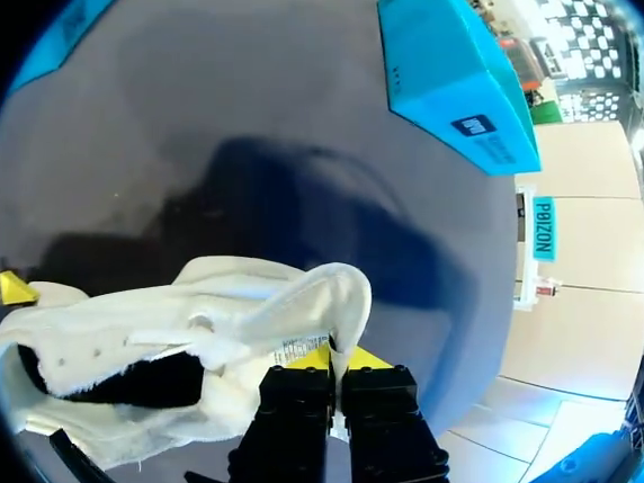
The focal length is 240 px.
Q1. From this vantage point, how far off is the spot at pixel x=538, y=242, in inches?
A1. The depth is 39.6 inches.

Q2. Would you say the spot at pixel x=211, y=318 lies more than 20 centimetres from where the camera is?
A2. no

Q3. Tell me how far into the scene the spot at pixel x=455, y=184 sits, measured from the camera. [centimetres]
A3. 34.3 centimetres or so.

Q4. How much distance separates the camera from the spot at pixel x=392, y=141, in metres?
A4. 0.264 metres.

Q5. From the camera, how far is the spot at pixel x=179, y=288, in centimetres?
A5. Its depth is about 11.7 centimetres.

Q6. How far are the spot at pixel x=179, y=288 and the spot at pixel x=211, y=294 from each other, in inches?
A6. I'd say 0.8 inches.

